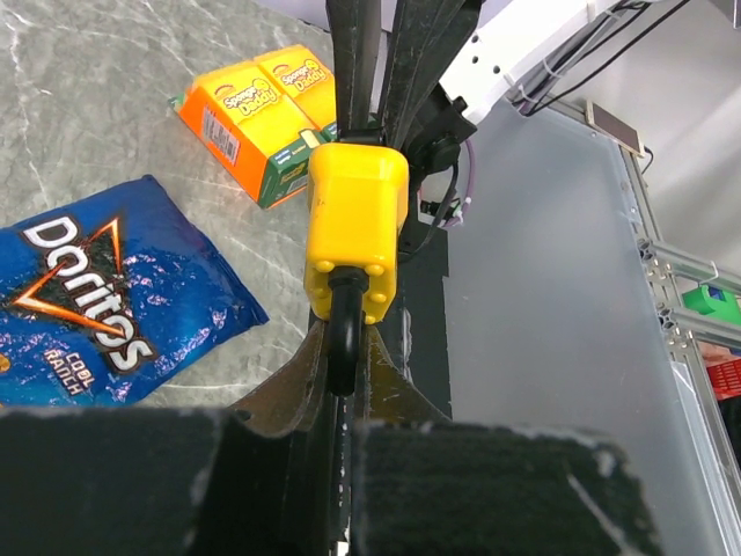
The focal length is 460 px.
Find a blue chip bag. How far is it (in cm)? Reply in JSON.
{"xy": [117, 294], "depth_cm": 34.4}
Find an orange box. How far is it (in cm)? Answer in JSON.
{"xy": [243, 116], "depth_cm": 42.4}
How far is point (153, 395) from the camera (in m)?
0.356
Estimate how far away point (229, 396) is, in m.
0.380
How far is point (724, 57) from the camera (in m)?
0.816
